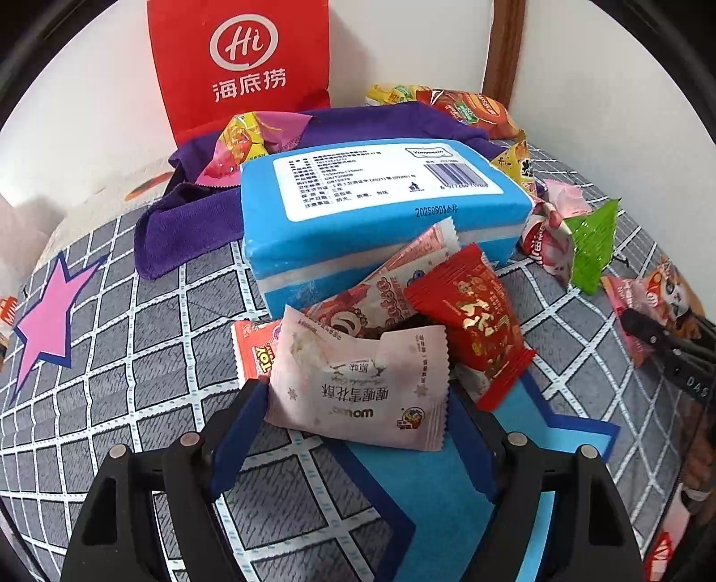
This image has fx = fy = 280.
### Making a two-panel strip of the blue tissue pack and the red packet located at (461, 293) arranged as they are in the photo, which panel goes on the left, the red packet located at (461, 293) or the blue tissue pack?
The blue tissue pack.

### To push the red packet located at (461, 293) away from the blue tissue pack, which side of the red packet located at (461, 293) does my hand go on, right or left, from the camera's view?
Left.

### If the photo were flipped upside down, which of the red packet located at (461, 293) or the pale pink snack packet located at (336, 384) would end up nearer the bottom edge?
The red packet.

